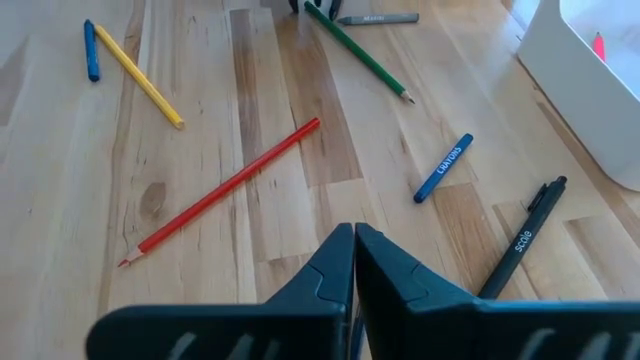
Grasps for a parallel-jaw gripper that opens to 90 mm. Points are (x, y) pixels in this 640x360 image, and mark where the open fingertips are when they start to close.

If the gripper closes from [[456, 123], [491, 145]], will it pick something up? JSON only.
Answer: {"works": false, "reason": "slips"}

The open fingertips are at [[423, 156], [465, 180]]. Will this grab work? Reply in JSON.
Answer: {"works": true}

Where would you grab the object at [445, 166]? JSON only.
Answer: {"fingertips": [[428, 156], [461, 178]]}

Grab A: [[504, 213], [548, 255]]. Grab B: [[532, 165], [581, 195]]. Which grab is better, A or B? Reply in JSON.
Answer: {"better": "A", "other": "off_balance"}

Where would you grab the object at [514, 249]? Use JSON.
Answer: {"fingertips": [[506, 216], [548, 246]]}

